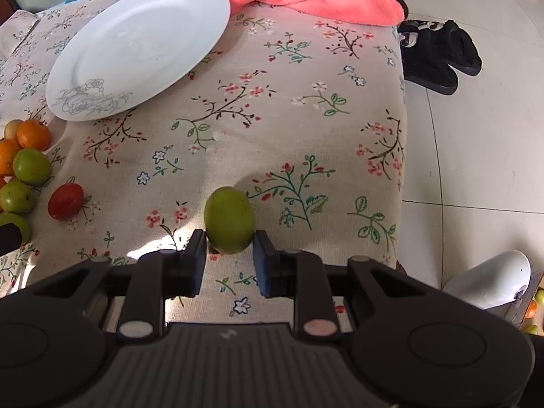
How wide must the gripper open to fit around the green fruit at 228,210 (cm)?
2.4 cm

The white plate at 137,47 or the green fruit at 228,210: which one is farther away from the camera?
The white plate

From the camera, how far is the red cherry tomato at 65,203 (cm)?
19.3 cm

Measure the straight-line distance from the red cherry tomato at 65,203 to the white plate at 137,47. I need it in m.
0.170 m

